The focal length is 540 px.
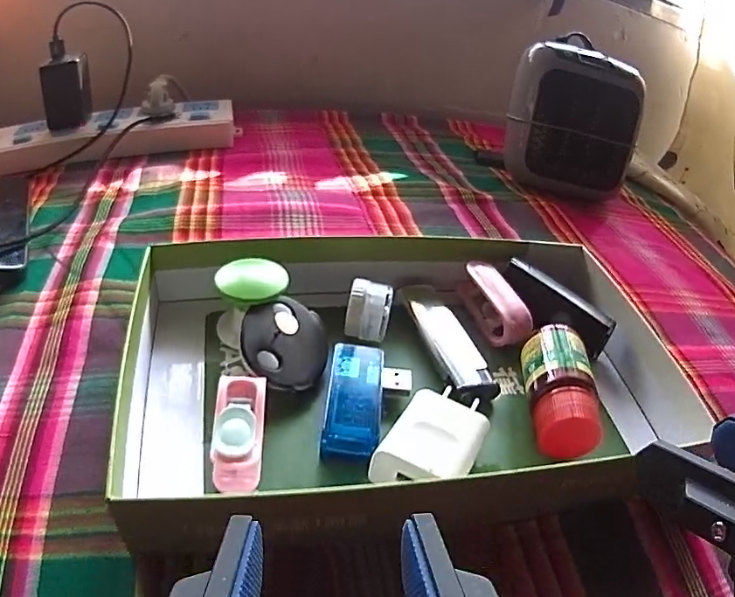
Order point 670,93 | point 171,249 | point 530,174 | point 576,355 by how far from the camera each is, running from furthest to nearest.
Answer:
1. point 670,93
2. point 530,174
3. point 171,249
4. point 576,355

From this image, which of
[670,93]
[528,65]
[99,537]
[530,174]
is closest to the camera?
[99,537]

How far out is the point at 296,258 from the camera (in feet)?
0.886

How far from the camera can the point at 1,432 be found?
18.9 cm

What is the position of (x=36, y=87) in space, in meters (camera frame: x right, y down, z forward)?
(-0.378, -0.269, 0.518)

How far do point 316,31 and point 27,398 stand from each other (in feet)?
1.613

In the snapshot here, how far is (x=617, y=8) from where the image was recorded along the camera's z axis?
1.810 feet

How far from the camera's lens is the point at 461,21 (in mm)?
556

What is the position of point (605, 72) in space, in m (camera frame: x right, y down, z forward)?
(0.200, -0.197, 0.398)

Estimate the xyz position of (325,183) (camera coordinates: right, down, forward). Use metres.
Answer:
(-0.031, -0.090, 0.413)

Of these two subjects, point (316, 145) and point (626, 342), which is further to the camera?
point (316, 145)

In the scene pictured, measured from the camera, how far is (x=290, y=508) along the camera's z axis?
0.151 m

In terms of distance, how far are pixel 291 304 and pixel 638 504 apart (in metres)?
0.179

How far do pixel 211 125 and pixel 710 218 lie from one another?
54.4 centimetres

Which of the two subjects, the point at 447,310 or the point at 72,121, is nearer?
the point at 447,310

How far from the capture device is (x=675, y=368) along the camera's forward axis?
22.6 centimetres

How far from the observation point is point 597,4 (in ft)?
1.802

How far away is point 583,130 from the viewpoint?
425 millimetres

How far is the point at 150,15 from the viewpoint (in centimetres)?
50.7

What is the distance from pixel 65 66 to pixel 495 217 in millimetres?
384

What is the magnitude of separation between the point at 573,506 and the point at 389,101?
0.516m

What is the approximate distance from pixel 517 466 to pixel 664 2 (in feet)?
2.214

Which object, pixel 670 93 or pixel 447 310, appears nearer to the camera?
pixel 447 310
